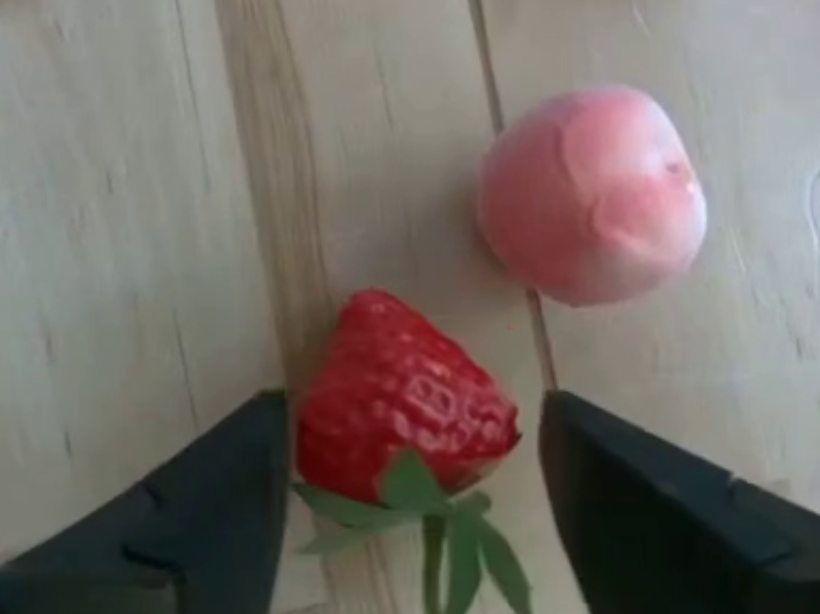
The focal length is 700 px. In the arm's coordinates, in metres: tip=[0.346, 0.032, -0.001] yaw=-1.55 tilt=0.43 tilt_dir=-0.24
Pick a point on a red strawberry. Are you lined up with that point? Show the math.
Red strawberry: pixel (401, 396)
Spot straight below the gripper: (434, 424)
Error right in the image ~ -0.007 m
Error up in the image ~ 0.005 m
Image right, in the arm's axes = (cos(yaw), sin(yaw)) = (cos(-1.55), sin(-1.55)) = (0.021, -1.000)
Image up, in the arm's axes = (-sin(yaw), cos(yaw)) = (1.000, 0.021)
Move = error right * image right + error up * image up = -0.007 * (0.021, -1.000) + 0.005 * (1.000, 0.021) = (0.005, 0.007) m
Target = tip + move = (0.346, 0.032) + (0.005, 0.007) = (0.351, 0.039) m
Length of the move = sqrt(0.005**2 + 0.007**2) = 0.009 m
Lined up (within 0.02 m)? 0.009 < 0.02, so yes
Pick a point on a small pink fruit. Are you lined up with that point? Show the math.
Small pink fruit: pixel (591, 195)
Spot straight below the gripper: (434, 424)
Error right in the image ~ 0.017 m
Error up in the image ~ 0.032 m
Image right, in the arm's axes = (cos(yaw), sin(yaw)) = (cos(-1.55), sin(-1.55)) = (0.021, -1.000)
Image up, in the arm's axes = (-sin(yaw), cos(yaw)) = (1.000, 0.021)
Move = error right * image right + error up * image up = 0.017 * (0.021, -1.000) + 0.032 * (1.000, 0.021) = (0.032, -0.016) m
Target = tip + move = (0.346, 0.032) + (0.032, -0.016) = (0.378, 0.016) m
Length of the move = sqrt(0.032**2 + (-0.016)**2) = 0.036 m
Lined up (within 0.02 m)? 0.036 >= 0.02, so no
